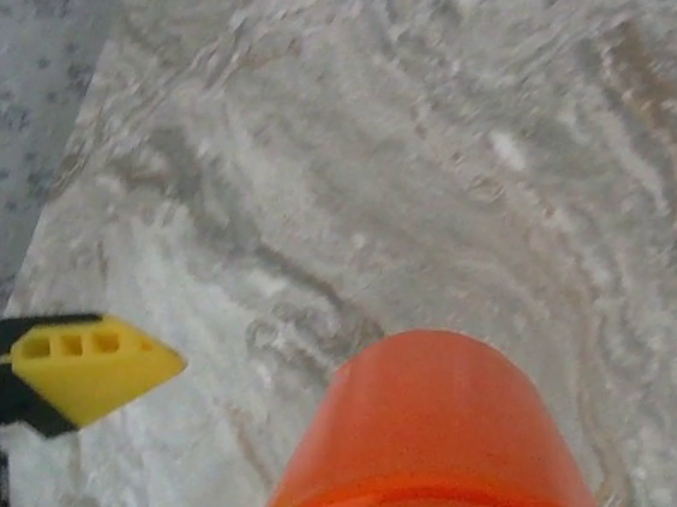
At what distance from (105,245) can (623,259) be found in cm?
43.7

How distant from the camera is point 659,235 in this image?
0.334 meters

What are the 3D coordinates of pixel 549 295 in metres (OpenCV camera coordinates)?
(0.118, 0.023, 0.363)

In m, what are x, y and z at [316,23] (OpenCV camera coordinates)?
(-0.015, -0.170, 0.509)

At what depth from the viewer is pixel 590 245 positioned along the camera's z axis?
1.163ft

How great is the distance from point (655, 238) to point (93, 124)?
0.511 metres

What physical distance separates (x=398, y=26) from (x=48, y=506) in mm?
479

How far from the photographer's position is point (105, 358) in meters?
0.273

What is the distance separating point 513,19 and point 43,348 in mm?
319

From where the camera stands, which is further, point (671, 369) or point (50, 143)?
point (50, 143)

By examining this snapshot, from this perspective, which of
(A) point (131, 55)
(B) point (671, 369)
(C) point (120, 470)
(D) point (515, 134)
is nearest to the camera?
(B) point (671, 369)

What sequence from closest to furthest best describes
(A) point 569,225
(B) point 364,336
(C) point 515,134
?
(A) point 569,225, (C) point 515,134, (B) point 364,336

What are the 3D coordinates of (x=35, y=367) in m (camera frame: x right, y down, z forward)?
(-0.113, 0.043, 0.263)

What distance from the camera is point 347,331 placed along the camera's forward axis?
438 millimetres

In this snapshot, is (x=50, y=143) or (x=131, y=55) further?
(x=50, y=143)

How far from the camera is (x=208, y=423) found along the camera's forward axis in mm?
494

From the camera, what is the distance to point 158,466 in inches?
20.28

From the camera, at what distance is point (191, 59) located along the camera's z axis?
586mm

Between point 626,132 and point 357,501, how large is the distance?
33.7 centimetres

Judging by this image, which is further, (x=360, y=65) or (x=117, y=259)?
(x=117, y=259)

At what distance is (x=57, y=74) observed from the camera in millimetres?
711

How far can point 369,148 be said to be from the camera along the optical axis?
18.00 inches

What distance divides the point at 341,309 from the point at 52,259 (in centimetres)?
33.2
